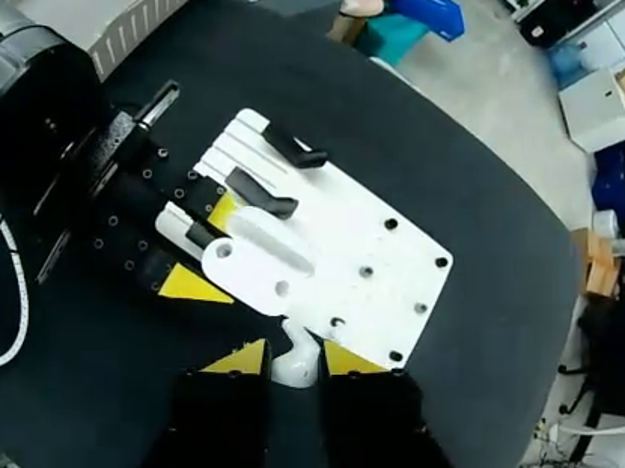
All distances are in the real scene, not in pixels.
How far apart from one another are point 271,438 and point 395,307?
194 mm

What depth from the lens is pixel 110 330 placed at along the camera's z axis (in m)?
0.253

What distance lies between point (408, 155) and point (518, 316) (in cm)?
29.8

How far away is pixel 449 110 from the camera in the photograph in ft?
4.708

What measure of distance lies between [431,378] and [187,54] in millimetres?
490

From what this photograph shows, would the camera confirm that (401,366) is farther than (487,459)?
No

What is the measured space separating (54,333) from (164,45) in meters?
0.353

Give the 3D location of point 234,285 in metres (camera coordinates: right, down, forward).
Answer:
(-0.038, 0.025, 0.149)

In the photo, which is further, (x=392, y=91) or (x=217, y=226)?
(x=392, y=91)

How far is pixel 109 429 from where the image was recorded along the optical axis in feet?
0.766

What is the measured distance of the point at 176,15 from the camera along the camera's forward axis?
1.045ft

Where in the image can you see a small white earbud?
[292,366]

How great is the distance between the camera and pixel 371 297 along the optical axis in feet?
1.066

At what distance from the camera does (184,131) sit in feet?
0.989

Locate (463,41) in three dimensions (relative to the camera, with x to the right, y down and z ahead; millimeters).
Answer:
(998, -1234, 1617)

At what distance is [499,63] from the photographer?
1.704 metres

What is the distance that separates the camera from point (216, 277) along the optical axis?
0.146 metres

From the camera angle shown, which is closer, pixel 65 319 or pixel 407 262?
pixel 65 319
